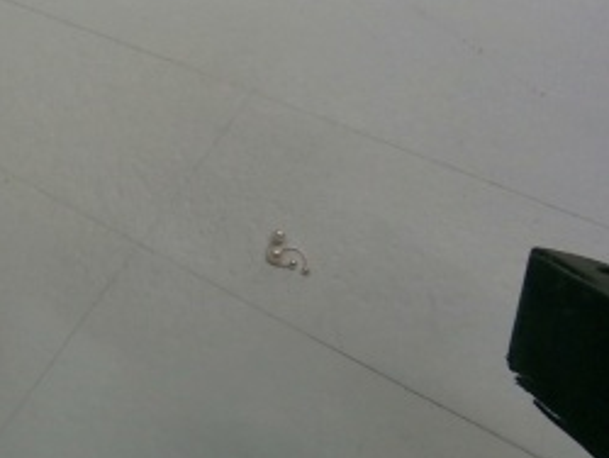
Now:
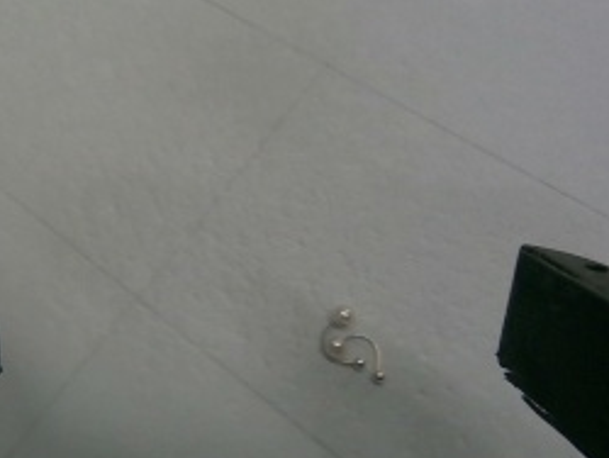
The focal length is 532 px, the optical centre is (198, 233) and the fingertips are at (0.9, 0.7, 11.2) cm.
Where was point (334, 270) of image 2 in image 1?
[271, 212]
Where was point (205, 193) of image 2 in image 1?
[180, 176]
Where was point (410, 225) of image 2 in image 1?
[317, 180]
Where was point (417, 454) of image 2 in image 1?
[336, 312]
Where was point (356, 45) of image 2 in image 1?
[270, 78]
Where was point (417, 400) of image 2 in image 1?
[332, 282]
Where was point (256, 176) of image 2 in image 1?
[213, 162]
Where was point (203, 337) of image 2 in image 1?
[187, 262]
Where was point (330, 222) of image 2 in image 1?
[264, 184]
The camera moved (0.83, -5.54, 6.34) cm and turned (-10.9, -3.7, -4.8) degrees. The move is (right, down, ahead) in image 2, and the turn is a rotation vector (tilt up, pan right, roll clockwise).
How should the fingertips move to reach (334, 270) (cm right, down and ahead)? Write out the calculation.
Same point in image 1: (271, 212)
Lens distortion: small
With the camera's turn undone = (271, 212) rotated by (10.9, 3.7, 4.8) degrees = (315, 116)
Disparity in y = 116 - 270 = -154 px
Pixels from centre = 116 - 233 = -117 px
Depth = (focal length · move down - pixels from centre · move ahead) / disparity = (532 · (-5.54) - (-117) · 6.34) / (-154) = (-2947.28 - (-741.78)) / (-154) = -2205.5 / (-154) = 14.3 cm
Right of the camera = (x - centre x) · depth / focal length = (334 - 198) · 14.3 / 532 = 3.7 cm
Down from the camera = (y - centre y) · depth / focal length = (270 - 233) · 14.3 / 532 = 1.0 cm
From the fingertips = (right, down, depth) - fingertips = (3.7, 1.0, 14.3) - (0.9, 0.7, 11.2) = (2.8, 0.3, 3.1) cm
If I closed now, would that point be between the fingertips? no
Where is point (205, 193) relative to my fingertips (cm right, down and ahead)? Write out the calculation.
Same point in image 1: (180, 176)
Lens distortion: small
With the camera's turn undone = (180, 176) rotated by (10.9, 3.7, 4.8) degrees = (224, 70)
Disparity in y = 70 - 193 = -123 px
Pixels from centre = 70 - 233 = -163 px
Depth = (focal length · move down - pixels from centre · move ahead) / disparity = (532 · (-5.54) - (-163) · 6.34) / (-123) = (-2947.28 - (-1033.42)) / (-123) = -1913.86 / (-123) = 15.6 cm
Right of the camera = (x - centre x) · depth / focal length = (205 - 198) · 15.6 / 532 = 0.2 cm
Down from the camera = (y - centre y) · depth / focal length = (193 - 233) · 15.6 / 532 = -1.2 cm
From the fingertips = (right, down, depth) - fingertips = (0.2, -1.2, 15.6) - (0.9, 0.7, 11.2) = (-0.7, -1.9, 4.4) cm
If I closed now, would that point be between the fingertips? no
